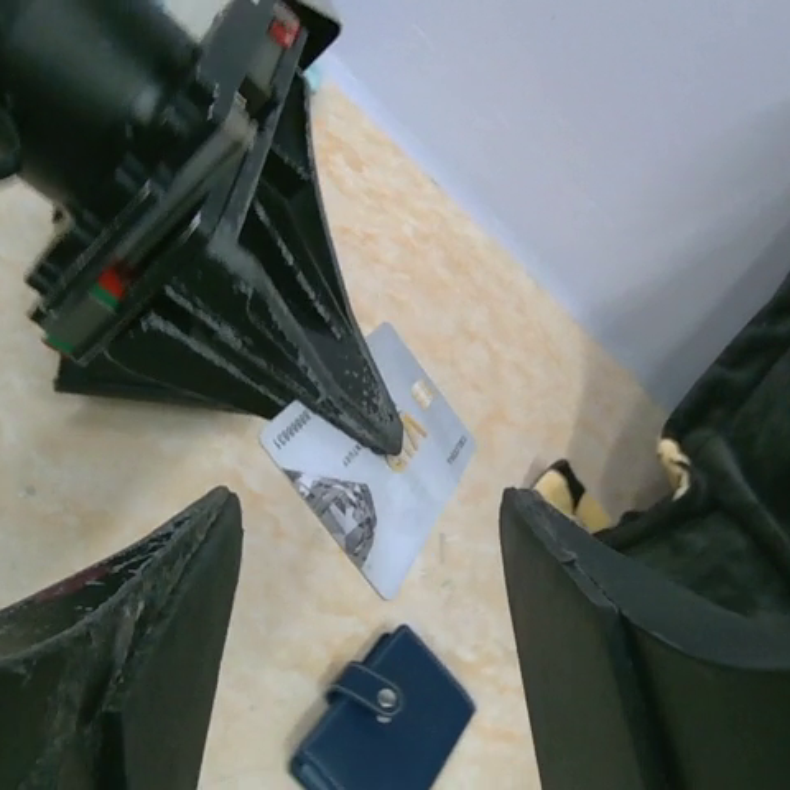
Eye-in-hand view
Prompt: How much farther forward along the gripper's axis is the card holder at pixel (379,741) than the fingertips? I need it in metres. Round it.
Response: approximately 0.03 metres

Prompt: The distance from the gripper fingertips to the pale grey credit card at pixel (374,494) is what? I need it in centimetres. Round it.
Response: approximately 4 centimetres

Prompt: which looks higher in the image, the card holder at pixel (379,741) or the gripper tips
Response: the gripper tips

